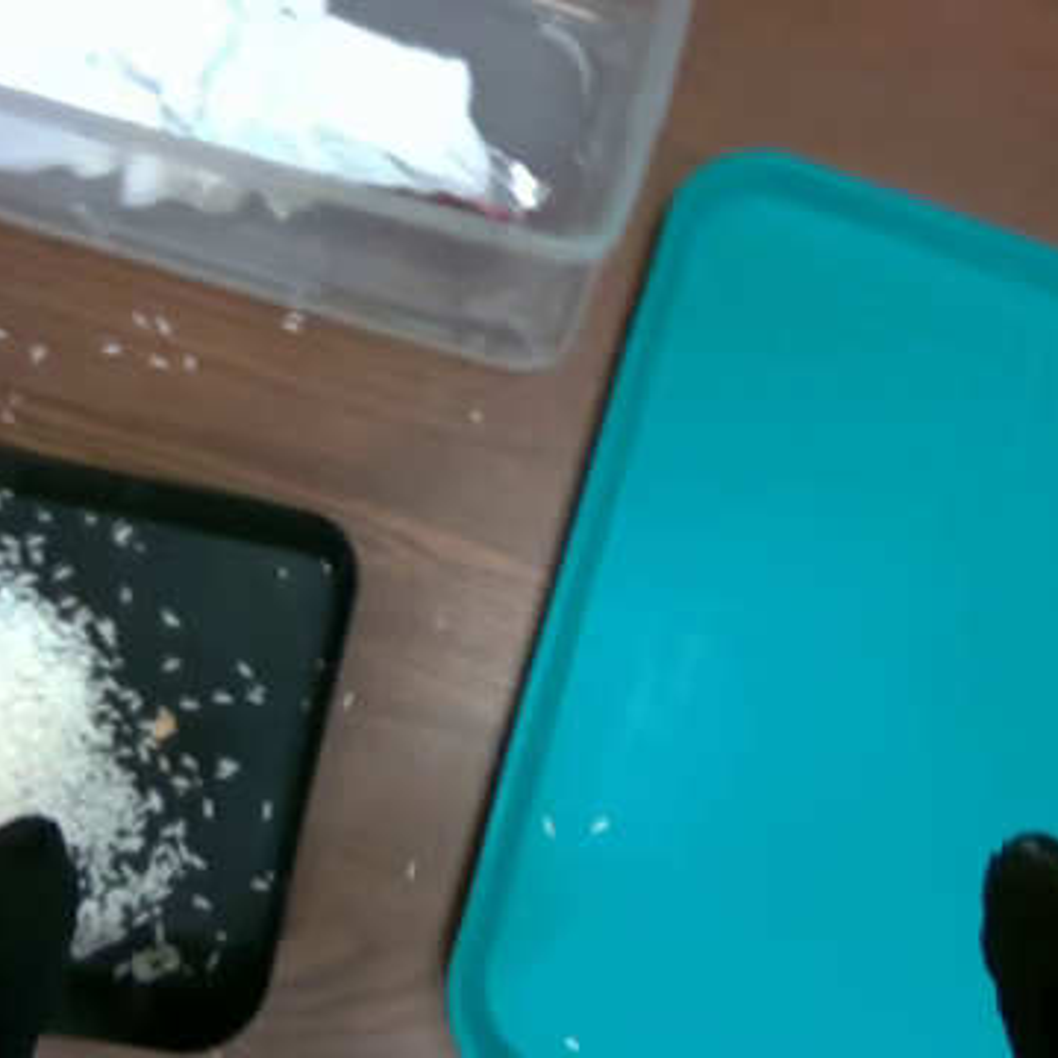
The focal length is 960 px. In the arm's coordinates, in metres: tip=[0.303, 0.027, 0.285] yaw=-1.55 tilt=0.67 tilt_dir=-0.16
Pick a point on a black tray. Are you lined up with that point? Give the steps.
Black tray: at (242, 559)
Spot straight below the gripper: (426, 764)
Error right in the picture ≈ -0.075 m
Error up in the picture ≈ 0.079 m
Picture right, in the arm's axes = (cos(yaw), sin(yaw)) = (cos(-1.55), sin(-1.55)) = (0.021, -1.000)
Picture up, in the arm's axes = (-sin(yaw), cos(yaw)) = (1.000, 0.021)
Move = error right × picture right + error up × picture up = -0.075 × (0.021, -1.000) + 0.079 × (1.000, 0.021) = (0.077, 0.077) m
Target = tip + move = (0.303, 0.027) + (0.077, 0.077) = (0.380, 0.104) m
Distance to move = √(0.077² + 0.077²) = 0.109 m
Lined up (within 0.02 m)? 0.109 ≥ 0.02, so no
